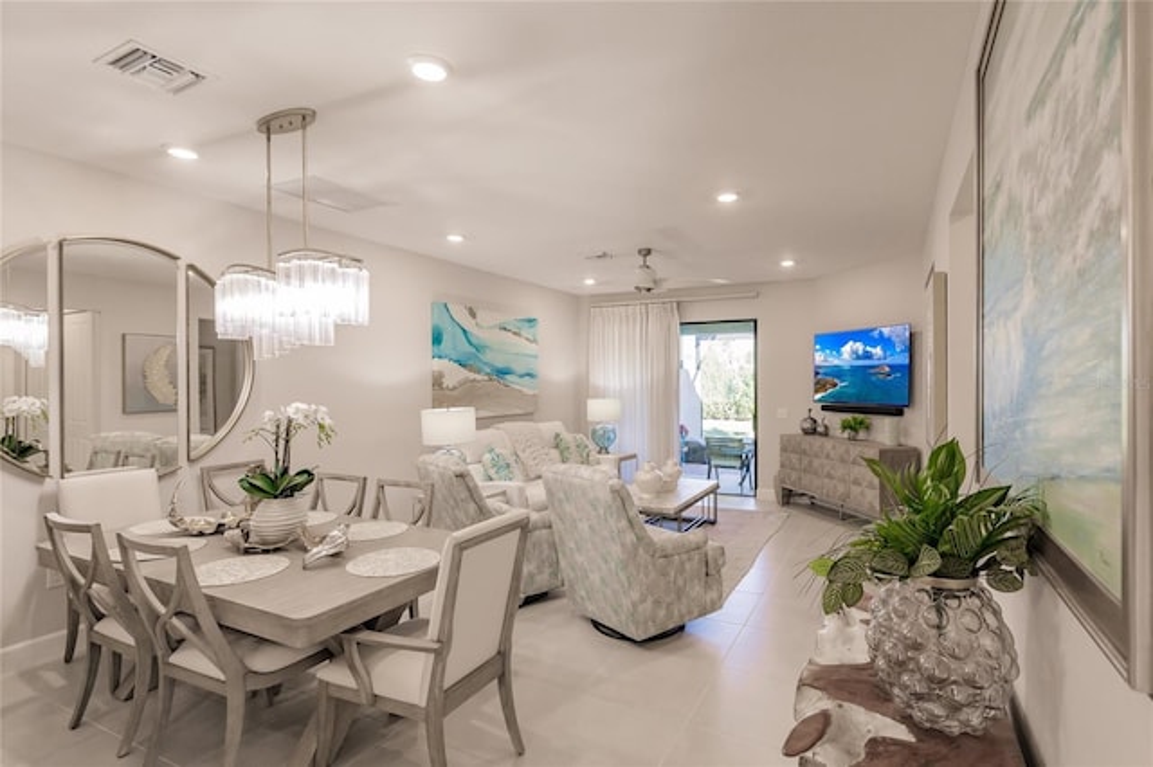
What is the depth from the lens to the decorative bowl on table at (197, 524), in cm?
285.7
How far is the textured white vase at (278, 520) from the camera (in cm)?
258.2
